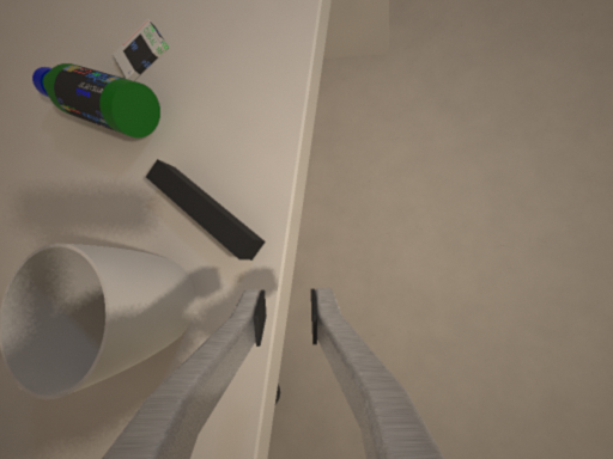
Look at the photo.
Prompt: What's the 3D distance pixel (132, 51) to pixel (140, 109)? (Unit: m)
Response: 0.085 m

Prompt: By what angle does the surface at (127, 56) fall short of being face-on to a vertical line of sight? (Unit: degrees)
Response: 0 degrees

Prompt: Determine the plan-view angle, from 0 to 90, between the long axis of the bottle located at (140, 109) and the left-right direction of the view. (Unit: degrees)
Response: 23 degrees

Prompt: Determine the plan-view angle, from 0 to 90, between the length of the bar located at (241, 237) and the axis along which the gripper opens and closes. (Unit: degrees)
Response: 39 degrees

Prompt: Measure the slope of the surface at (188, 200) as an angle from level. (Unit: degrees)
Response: 0 degrees

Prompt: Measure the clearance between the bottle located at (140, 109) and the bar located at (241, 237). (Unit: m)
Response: 0.041 m

